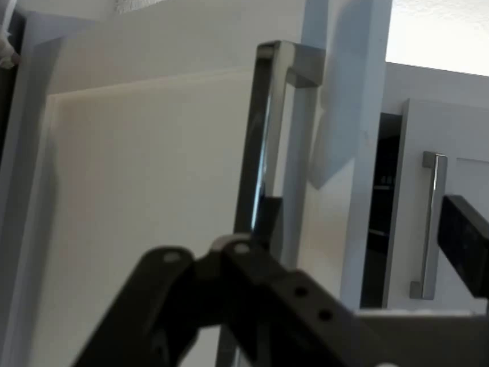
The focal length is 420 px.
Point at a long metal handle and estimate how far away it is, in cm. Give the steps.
Location: (433, 158)
Opposite edges: (421, 298), (436, 152)
Apparent size = √((436 - 421)² + (298 - 152)²) = 147 px
True size ≈ 14.9 cm
Depth = focal length × true size / apparent size = 420 × 14.9 / 147 = 42.6 cm
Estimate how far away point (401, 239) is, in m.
0.423
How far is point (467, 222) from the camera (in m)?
0.144
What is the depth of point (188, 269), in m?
0.109
